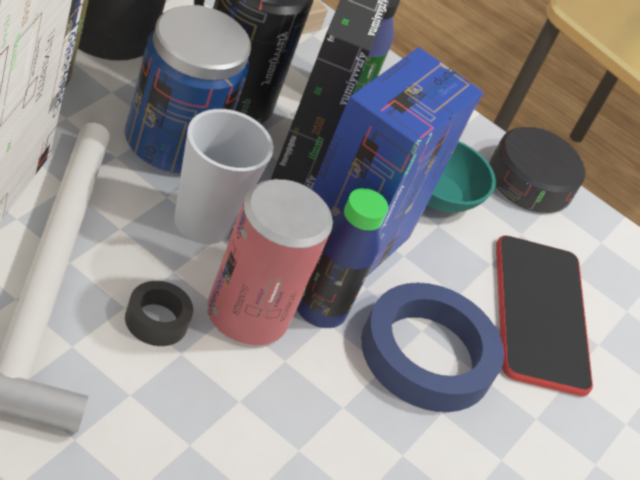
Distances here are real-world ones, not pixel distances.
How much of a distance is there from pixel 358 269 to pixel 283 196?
0.291 ft

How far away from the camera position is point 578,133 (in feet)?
8.86

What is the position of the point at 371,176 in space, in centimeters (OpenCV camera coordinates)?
(3.9, -4.8, 102.9)

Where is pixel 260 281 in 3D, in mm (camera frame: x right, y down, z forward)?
(-43, 30, 984)

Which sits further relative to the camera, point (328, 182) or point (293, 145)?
point (293, 145)

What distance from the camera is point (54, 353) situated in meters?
0.98

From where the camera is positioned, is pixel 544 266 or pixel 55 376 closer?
pixel 55 376

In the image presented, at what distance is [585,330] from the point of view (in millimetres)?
1149

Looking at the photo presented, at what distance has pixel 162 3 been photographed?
120.5 cm

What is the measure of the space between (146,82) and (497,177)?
0.35 m

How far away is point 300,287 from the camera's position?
1002 millimetres

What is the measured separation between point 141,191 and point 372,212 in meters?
0.22

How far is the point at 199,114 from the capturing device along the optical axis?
105.8 cm

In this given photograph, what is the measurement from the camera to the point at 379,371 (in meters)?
1.05

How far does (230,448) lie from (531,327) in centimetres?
29.9

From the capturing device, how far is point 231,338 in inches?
40.65

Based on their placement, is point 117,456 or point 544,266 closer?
point 117,456

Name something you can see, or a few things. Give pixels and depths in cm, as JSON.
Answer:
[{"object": "cup", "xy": [215, 183], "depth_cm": 103.9}]
